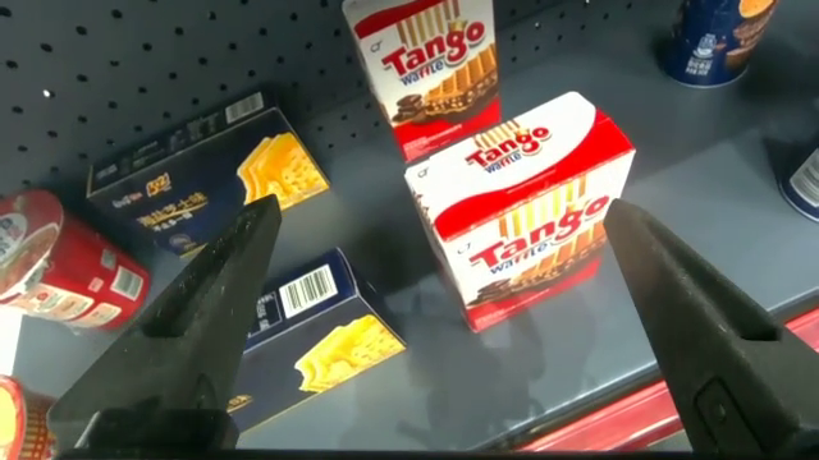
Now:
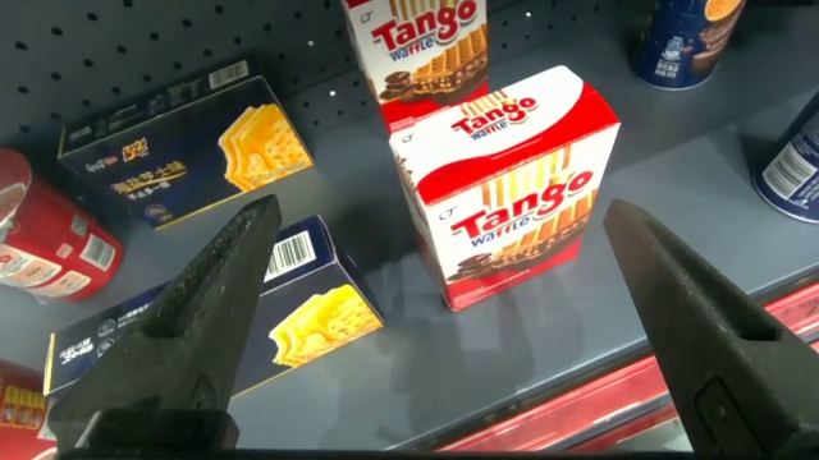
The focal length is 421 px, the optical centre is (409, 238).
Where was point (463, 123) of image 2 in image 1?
[477, 155]
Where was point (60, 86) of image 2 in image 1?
[86, 128]
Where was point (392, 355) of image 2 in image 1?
[413, 376]
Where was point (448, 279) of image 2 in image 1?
[468, 304]
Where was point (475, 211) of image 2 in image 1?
[493, 243]
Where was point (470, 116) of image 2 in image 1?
[483, 149]
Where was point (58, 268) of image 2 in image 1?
[90, 302]
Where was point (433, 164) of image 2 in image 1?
[449, 200]
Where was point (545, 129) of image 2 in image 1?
[559, 160]
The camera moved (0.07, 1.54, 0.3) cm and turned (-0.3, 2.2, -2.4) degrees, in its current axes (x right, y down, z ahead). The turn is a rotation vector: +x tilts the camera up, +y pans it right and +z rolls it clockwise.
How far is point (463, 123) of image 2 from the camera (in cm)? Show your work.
Match in image 1: (477, 155)
Lens distortion: small
With the camera's turn undone = (477, 155) rotated by (0.3, -2.2, 2.4) degrees = (464, 156)
Parallax in y = 156 − 123 = 33 px
Pixels from centre = 156 − 238 = -82 px
Depth = (focal length × move down − pixels from centre × move ahead) ÷ parallax = (421 × 1.54 − (-82) × 0.3) ÷ 33 = (648.34 − (-24.6)) ÷ 33 = 672.94 ÷ 33 = 20.4 cm
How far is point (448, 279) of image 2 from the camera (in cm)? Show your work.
Match in image 1: (468, 304)
Lens distortion: small
With the camera's turn undone = (468, 304) rotated by (0.3, -2.2, 2.4) degrees = (449, 304)
Parallax in y = 304 − 279 = 25 px
Pixels from centre = 304 − 238 = 66 px
Depth = (focal length × move down − pixels from centre × move ahead) ÷ parallax = (421 × 1.54 − 66 × 0.3) ÷ 25 = (648.34 − 19.8) ÷ 25 = 628.54 ÷ 25 = 25.1 cm
